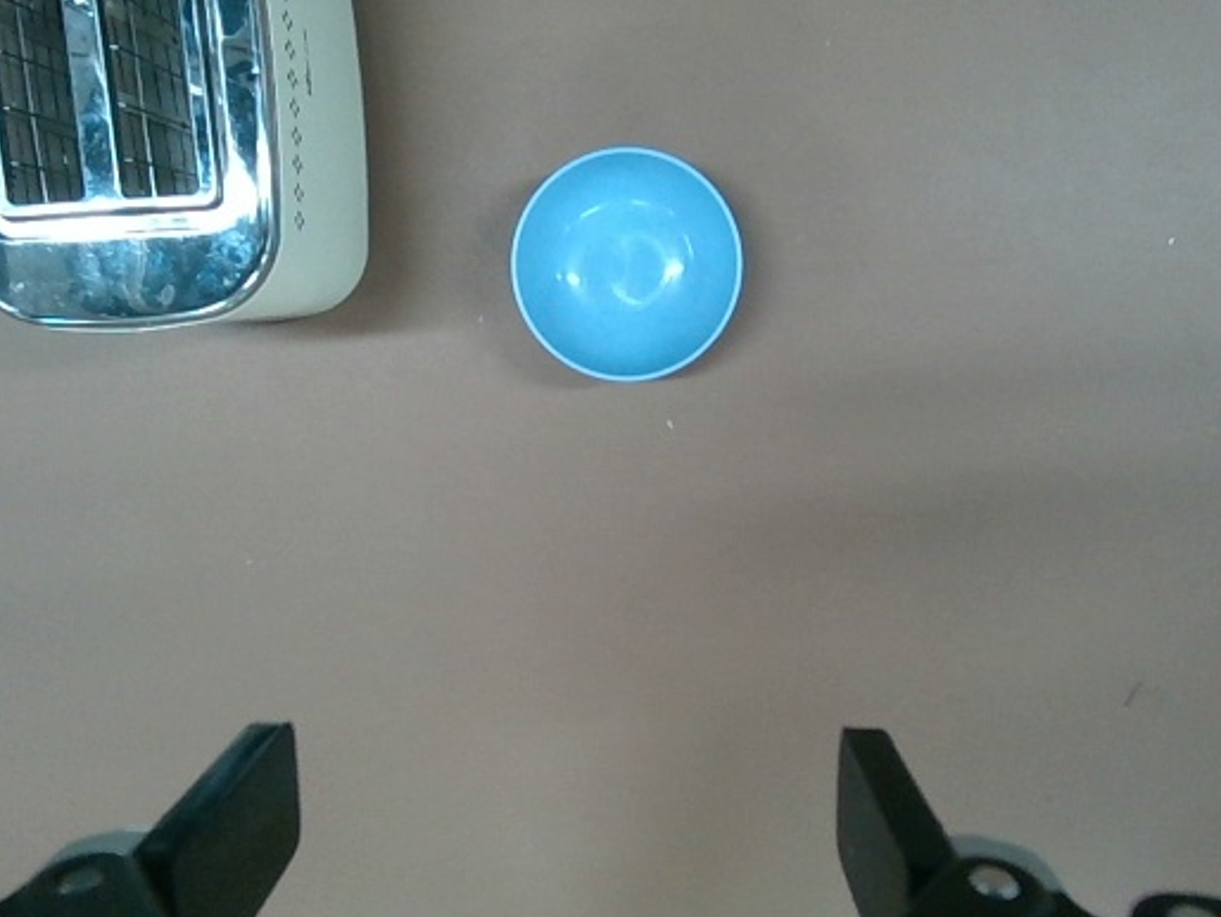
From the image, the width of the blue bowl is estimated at 5 in.
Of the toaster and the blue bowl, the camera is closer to the toaster.
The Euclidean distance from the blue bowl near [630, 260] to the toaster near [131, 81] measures 11 in.
